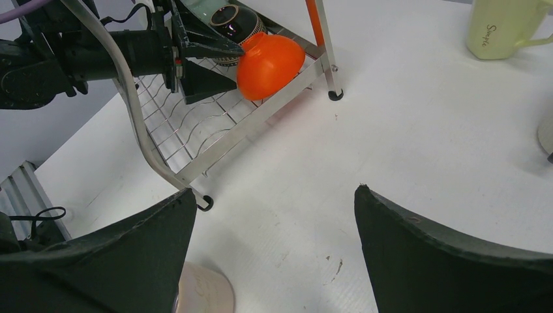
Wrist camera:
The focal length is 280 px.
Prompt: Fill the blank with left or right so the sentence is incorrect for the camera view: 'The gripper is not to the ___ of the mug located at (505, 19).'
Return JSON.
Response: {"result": "left"}

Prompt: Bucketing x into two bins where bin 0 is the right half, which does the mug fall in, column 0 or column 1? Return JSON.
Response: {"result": "column 0"}

